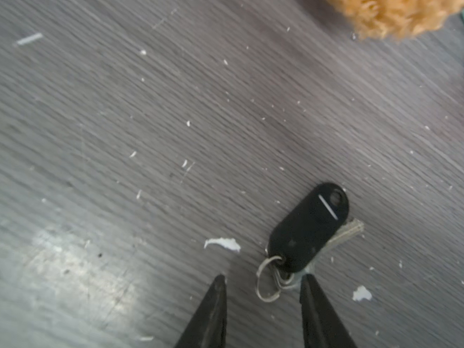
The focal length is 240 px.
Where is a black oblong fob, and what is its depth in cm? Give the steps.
Location: (307, 227)
Opposite edges: (281, 256), (344, 192)
Span in the image = √((344 - 281)² + (256 - 192)²) = 90 px
True span ≈ 4.4 cm
Depth = focal length · true span / span in the image = 240 · 4.4 / 90 = 11.7 cm
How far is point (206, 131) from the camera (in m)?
0.110
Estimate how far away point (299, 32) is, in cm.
12.9
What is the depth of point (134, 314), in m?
0.095
